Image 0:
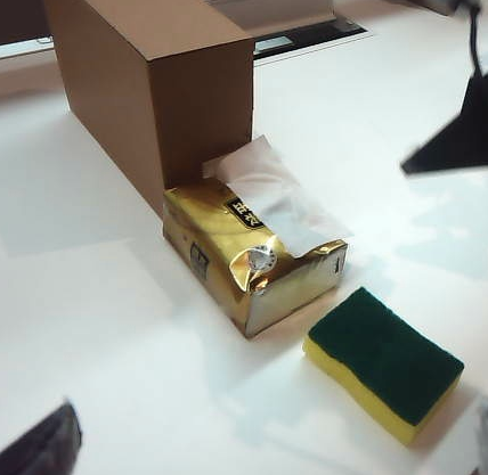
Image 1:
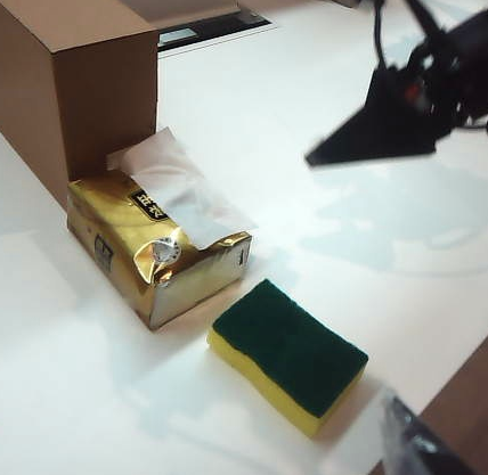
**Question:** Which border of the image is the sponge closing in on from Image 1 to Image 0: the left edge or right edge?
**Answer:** Right edge

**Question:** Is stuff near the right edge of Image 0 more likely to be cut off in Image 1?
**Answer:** No

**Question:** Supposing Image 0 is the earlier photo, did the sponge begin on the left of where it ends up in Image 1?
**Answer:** No

